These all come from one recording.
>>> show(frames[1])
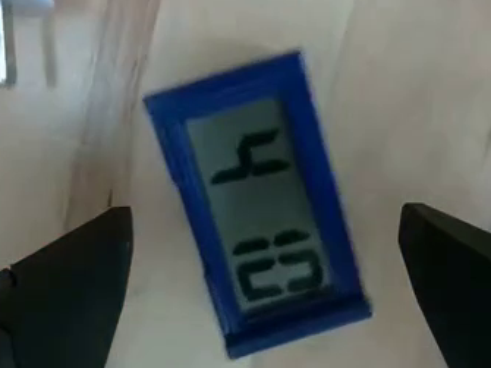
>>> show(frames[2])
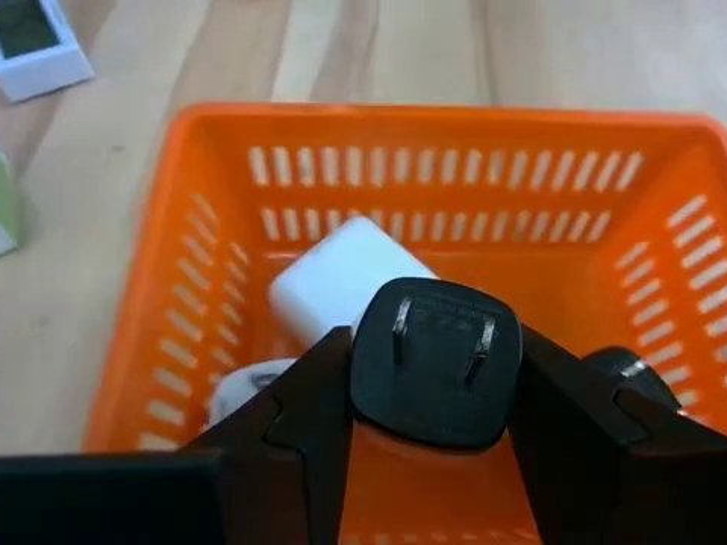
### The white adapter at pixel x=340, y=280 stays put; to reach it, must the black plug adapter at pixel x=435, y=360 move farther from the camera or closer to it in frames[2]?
farther

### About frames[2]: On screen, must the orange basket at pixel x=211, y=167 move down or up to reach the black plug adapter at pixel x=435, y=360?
down

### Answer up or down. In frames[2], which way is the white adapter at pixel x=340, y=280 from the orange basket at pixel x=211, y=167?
down

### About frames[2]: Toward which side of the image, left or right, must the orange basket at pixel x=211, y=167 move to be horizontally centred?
right

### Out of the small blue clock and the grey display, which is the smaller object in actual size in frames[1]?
the grey display

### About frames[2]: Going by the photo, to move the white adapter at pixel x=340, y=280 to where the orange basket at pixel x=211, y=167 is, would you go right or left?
left

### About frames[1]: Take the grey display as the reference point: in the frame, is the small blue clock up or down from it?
up

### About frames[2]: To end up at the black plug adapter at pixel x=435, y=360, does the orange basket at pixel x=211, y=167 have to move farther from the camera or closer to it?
closer

